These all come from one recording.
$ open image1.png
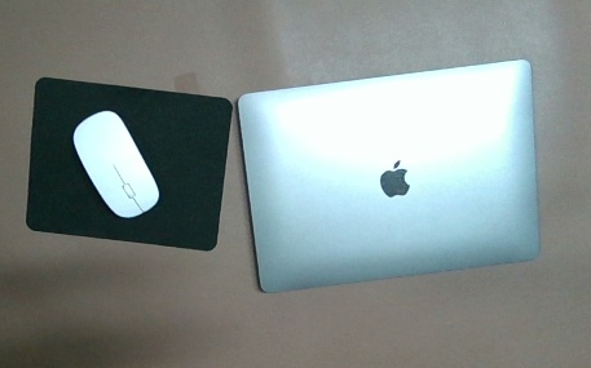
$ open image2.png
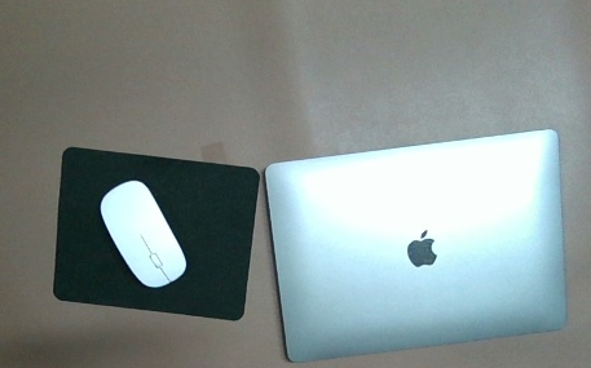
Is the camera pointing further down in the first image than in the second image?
Yes.

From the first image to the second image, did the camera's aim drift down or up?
Up.

